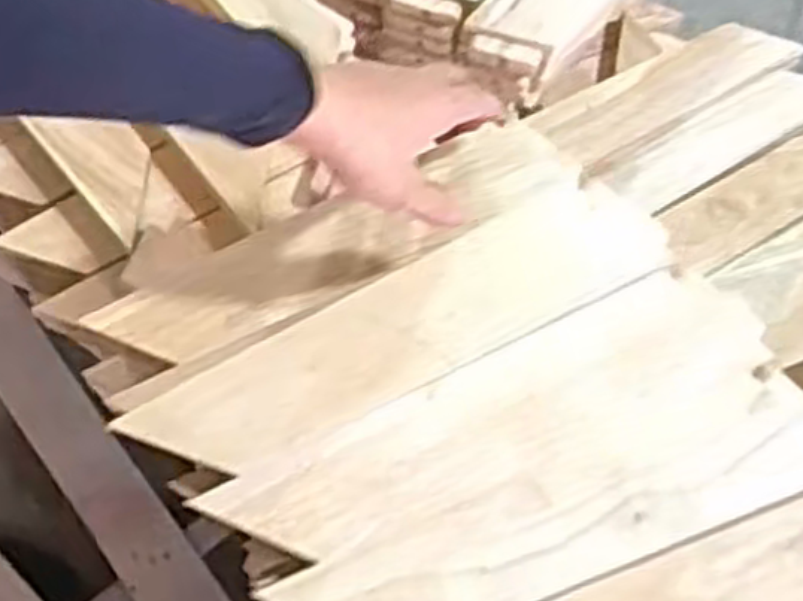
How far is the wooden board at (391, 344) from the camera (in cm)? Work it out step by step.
Edges: (168, 451), (639, 214)
Real size ≈ 27.4 cm
Apparent size = √((639 − 168)² + (451 − 214)²) = 527 px
Focal length ≈ 1100 px
Depth = focal length × real size / apparent size = 1100 × 27.4 / 527 = 57.2 cm
